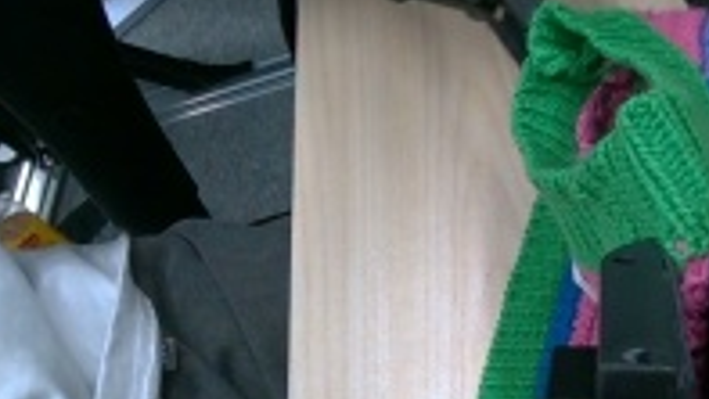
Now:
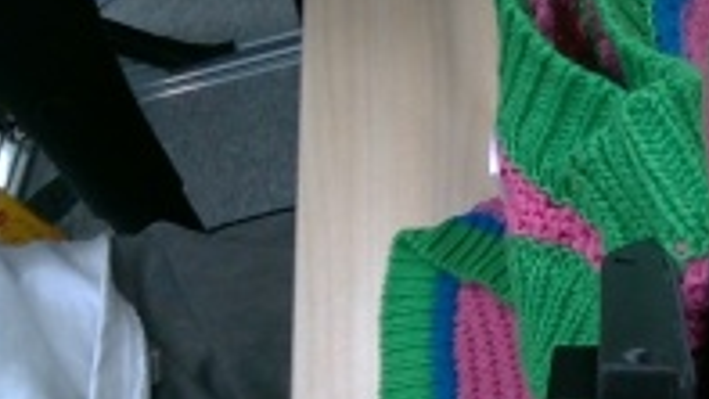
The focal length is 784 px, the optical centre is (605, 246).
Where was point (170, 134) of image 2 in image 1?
[193, 154]
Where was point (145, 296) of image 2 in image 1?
[165, 290]
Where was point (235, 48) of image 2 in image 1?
[253, 67]
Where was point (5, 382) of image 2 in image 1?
[11, 367]
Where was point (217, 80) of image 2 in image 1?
[237, 99]
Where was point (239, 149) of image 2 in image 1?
[259, 165]
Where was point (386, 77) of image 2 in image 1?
[378, 54]
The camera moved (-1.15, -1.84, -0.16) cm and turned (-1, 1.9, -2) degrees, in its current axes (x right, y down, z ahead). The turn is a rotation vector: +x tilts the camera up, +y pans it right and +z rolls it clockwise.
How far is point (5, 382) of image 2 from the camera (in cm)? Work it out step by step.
Same point in image 1: (11, 367)
Lens distortion: too large to triangulate
Estimated depth ~ 29.2 cm
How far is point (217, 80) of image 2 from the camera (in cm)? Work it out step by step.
Same point in image 1: (237, 99)
Lens distortion: small
Without the rotation = (237, 99) rotated by (1, -1.9, 2) degrees = (209, 69)
Parallax in y = 69 - 80 = -11 px
Pixels from centre = 69 - 246 = -177 px
Depth = (focal length * move down - pixels from centre * move ahead) / parallax = (784 * (-1.84) - (-177) * (-0.16)) / (-11) = (-1442.56 - 28.32) / (-11) = -1470.88 / (-11) = 133.7 cm
